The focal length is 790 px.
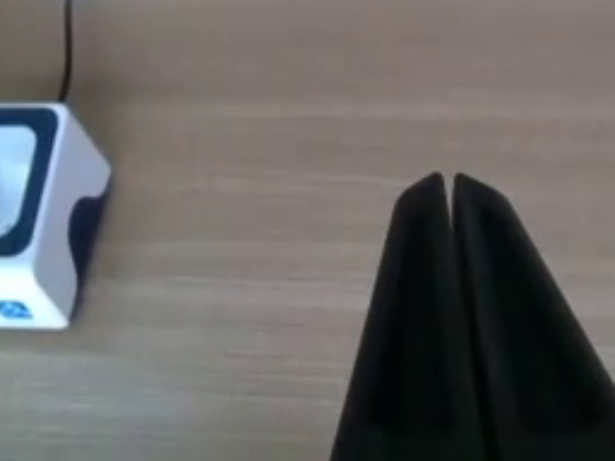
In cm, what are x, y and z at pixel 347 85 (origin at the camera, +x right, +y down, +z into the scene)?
(2.8, -9.5, 51.6)

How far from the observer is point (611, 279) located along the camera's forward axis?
0.42 m

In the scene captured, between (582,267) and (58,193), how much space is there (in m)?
0.29

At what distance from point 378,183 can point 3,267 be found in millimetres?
210

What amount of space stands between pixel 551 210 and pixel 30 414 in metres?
0.31

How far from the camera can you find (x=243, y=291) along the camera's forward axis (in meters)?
0.45

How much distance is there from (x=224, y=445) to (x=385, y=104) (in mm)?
234

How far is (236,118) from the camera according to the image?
51.4cm

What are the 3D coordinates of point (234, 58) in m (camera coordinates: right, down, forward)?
(-0.048, -0.117, 0.543)

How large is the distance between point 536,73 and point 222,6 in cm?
22.9

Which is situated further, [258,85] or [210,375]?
[258,85]

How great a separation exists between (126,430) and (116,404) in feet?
0.05

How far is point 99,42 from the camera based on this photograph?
0.57 meters

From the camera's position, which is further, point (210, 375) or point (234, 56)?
point (234, 56)

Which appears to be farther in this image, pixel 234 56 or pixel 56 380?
pixel 234 56

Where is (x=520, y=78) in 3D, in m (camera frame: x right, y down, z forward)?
(0.139, -0.099, 0.501)

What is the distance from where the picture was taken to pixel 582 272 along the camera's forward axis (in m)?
0.42

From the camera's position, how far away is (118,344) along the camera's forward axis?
17.31 inches

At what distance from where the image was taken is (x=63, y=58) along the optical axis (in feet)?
1.85

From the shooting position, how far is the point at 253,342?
0.43 m

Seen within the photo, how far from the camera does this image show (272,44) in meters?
0.55
